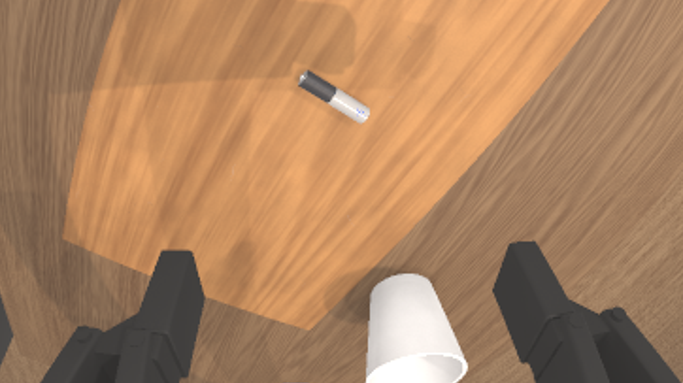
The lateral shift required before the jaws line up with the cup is 0.054 meters to the right.
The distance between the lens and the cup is 0.289 meters.
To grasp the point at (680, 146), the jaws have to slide right.
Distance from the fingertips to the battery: 0.133 meters.
